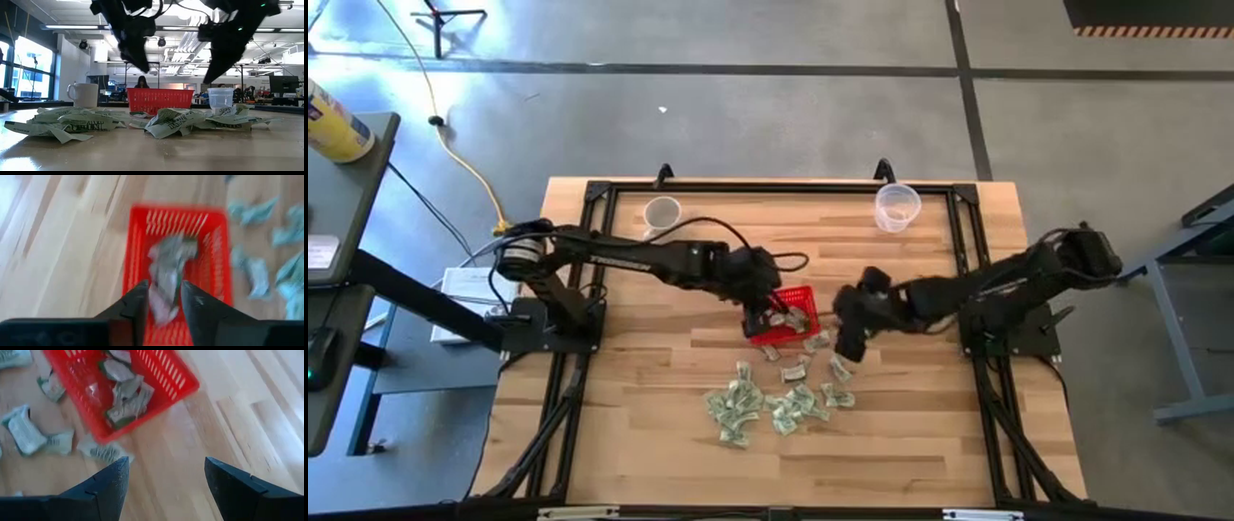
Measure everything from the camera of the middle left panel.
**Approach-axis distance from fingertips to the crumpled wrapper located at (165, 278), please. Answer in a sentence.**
The along-axis distance from the fingertips to the crumpled wrapper located at (165, 278) works out to 8.8 cm.

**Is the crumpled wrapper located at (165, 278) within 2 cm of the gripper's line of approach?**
no

